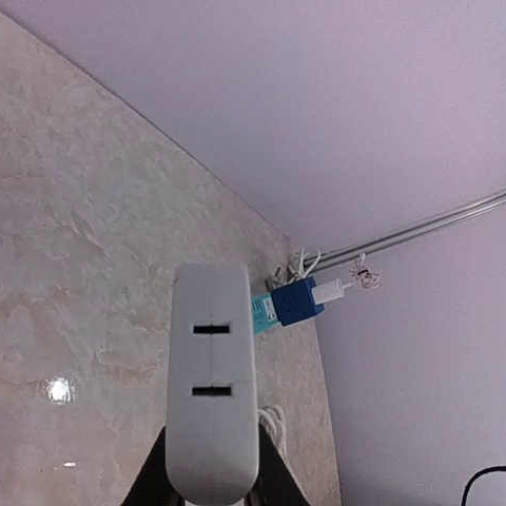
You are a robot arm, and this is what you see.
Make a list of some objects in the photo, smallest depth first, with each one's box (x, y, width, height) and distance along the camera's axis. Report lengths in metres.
1. white power adapter: [166, 265, 93, 241]; 0.056 m
2. white cable: [350, 253, 31, 36]; 0.540 m
3. blue box: [271, 277, 54, 50]; 0.549 m

